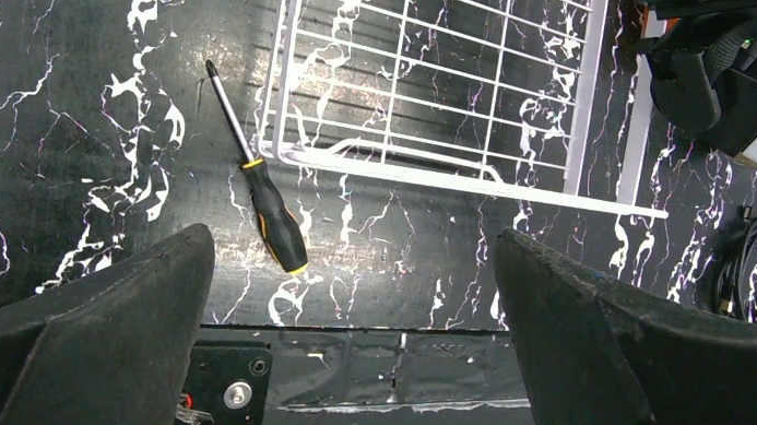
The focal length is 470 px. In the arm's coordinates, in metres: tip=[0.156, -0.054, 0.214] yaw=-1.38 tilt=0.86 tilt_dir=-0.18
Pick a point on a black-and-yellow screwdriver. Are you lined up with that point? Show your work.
Black-and-yellow screwdriver: at (280, 228)
Going straight down, the gripper lands at: (242, 178)
Gap right in the image ≈ 0.022 m
Gap up in the image ≈ -0.033 m
Image right, in the arm's axes = (cos(yaw), sin(yaw)) = (cos(-1.38), sin(-1.38)) = (0.190, -0.982)
Image up, in the arm's axes = (-sin(yaw), cos(yaw)) = (0.982, 0.190)
Move = gap right * image right + gap up * image up = 0.022 * (0.190, -0.982) + (-0.033) * (0.982, 0.190) = (-0.028, -0.028) m
New position = tip + move = (0.156, -0.054) + (-0.028, -0.028) = (0.128, -0.082) m
Distance to move = sqrt((-0.028)^2 + (-0.028)^2) = 0.040 m
Lined up (within 0.02 m)? 0.040 >= 0.02, so no
